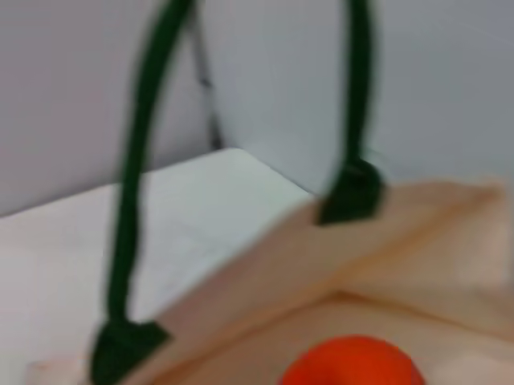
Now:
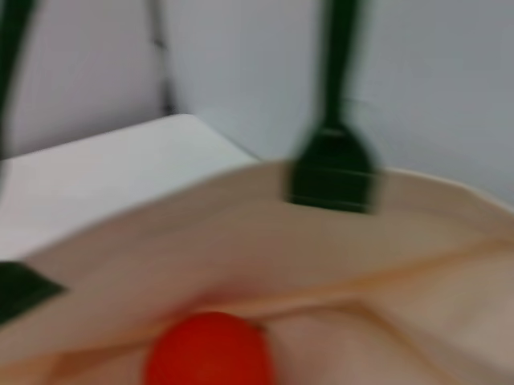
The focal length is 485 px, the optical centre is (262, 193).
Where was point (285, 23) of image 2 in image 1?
[332, 61]
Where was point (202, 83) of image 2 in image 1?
[249, 118]
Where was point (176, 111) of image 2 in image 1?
[224, 145]
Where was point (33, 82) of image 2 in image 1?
[94, 125]
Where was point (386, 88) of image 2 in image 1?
[436, 118]
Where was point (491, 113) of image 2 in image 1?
out of view
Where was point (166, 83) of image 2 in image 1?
[214, 119]
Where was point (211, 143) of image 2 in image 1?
[260, 174]
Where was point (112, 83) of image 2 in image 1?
[165, 122]
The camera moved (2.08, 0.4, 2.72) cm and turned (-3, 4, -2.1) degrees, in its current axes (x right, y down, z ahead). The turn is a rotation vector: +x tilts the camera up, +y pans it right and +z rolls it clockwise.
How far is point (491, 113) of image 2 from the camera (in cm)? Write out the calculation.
Match in image 1: out of view, so can't triangulate
Estimated depth ~ 32.9 cm
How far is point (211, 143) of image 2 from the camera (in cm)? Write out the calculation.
Match in image 1: (260, 174)
Lens distortion: small
Without the rotation = (260, 174) rotated by (3, -4, 2.1) degrees = (227, 148)
Shift in x = 227 - 211 = 16 px
Pixels from centre = 227 - 262 = -35 px
Depth = (focal length * move right - pixels from centre * move ahead) / shift = (485 * 2.08 - (-35) * 2.72) / 16 = (1008.8 - (-95.2)) / 16 = 1104 / 16 = 69.0 cm
